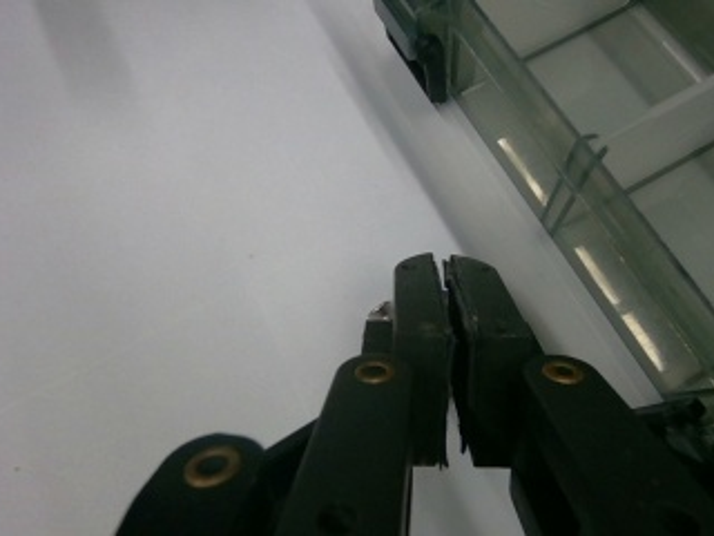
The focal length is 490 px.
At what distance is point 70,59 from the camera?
0.544 feet

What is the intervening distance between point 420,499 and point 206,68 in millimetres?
138

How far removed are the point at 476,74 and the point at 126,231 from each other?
10.4cm

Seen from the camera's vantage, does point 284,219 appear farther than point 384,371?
Yes

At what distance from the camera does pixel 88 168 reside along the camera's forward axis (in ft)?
0.50

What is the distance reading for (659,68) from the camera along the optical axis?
0.13m

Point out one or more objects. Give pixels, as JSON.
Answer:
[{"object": "small screw", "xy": [378, 313]}]

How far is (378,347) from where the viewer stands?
0.08 metres

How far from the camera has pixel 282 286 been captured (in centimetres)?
13.0

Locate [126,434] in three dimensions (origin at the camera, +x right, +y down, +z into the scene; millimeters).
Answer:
(-57, 41, 126)

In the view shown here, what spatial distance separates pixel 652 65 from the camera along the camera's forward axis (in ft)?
0.42

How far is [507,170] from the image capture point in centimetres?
12.6

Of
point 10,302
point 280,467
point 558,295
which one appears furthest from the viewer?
point 10,302

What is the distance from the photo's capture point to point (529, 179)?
0.381 feet

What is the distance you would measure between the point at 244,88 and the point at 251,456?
123 millimetres

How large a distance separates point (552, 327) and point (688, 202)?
0.160 ft

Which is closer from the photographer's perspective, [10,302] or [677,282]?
[677,282]

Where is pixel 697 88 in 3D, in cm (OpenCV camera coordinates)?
(6.2, -3.3, 8.2)
